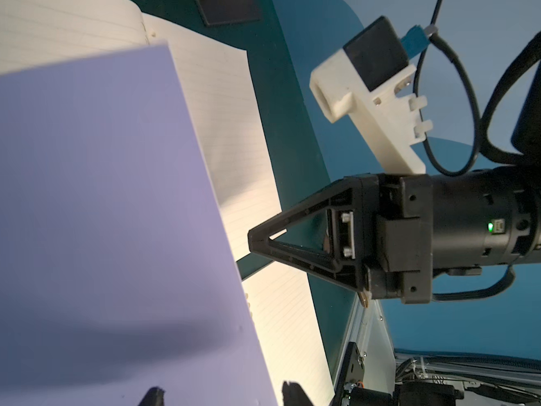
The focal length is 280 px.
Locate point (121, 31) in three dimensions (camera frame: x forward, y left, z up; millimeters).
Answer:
(194, 110, 117)

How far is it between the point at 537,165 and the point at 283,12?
16.04 inches

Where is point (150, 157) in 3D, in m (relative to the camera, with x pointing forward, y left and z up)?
(0.104, 0.048, 0.017)

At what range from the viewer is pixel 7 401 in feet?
0.322

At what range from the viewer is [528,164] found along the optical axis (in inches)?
7.28

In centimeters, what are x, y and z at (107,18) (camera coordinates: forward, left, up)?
(18.7, 11.6, 12.2)

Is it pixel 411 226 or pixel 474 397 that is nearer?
pixel 411 226

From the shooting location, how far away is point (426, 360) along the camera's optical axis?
65.9 cm

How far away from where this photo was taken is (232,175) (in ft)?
0.908

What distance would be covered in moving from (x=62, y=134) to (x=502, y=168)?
236mm

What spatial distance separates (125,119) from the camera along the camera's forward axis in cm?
10.7

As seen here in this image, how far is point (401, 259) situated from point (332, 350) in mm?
313

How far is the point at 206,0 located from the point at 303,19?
224 mm

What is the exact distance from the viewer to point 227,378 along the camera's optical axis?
0.351 feet

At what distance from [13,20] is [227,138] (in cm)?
17.5

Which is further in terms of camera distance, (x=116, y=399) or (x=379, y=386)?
(x=379, y=386)

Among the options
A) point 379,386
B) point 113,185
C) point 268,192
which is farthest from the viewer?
point 379,386

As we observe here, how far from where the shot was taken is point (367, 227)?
0.568ft

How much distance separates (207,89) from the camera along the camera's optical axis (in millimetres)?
266

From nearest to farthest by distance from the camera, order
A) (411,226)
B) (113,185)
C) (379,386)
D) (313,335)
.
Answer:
1. (113,185)
2. (411,226)
3. (313,335)
4. (379,386)

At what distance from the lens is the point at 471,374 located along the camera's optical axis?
0.616 meters

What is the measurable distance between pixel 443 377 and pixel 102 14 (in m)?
0.809

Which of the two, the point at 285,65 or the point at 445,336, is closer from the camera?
the point at 285,65
